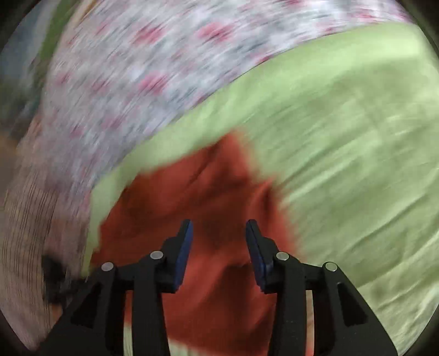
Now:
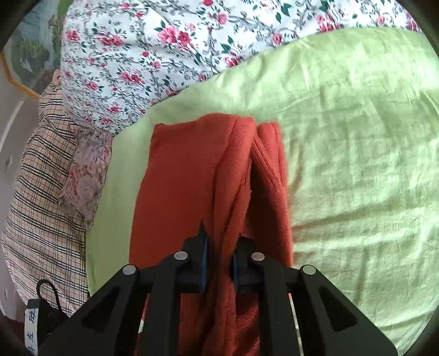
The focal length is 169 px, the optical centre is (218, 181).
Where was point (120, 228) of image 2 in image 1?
hidden
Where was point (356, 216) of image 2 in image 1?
[307, 167]
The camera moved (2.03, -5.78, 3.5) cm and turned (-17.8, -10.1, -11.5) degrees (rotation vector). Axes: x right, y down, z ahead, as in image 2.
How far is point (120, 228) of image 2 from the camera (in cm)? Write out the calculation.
In image 1: hidden, so can't triangulate
Depth by eye ≈ 34.5 cm
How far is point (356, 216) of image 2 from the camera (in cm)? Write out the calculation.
In image 1: (307, 167)
Lens distortion: too large to triangulate
Depth by eye ≈ 8.4 cm
